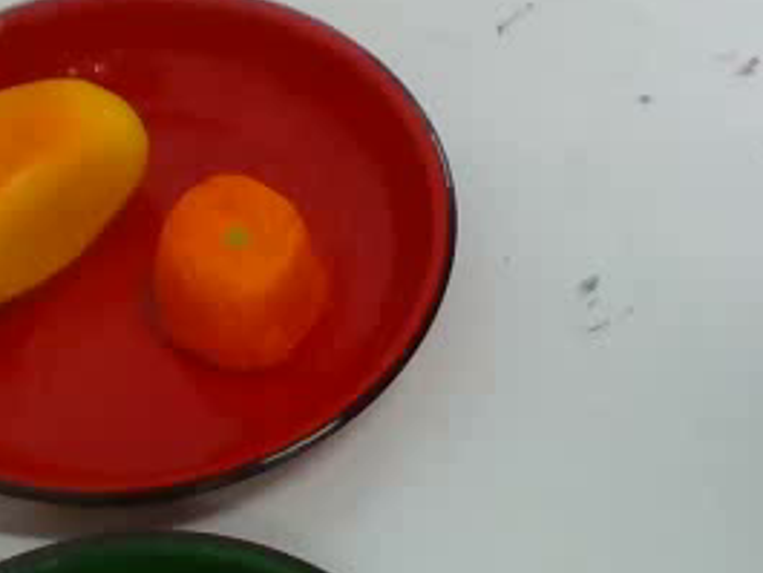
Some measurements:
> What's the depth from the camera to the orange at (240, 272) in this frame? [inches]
24in
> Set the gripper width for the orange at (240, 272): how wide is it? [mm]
61mm
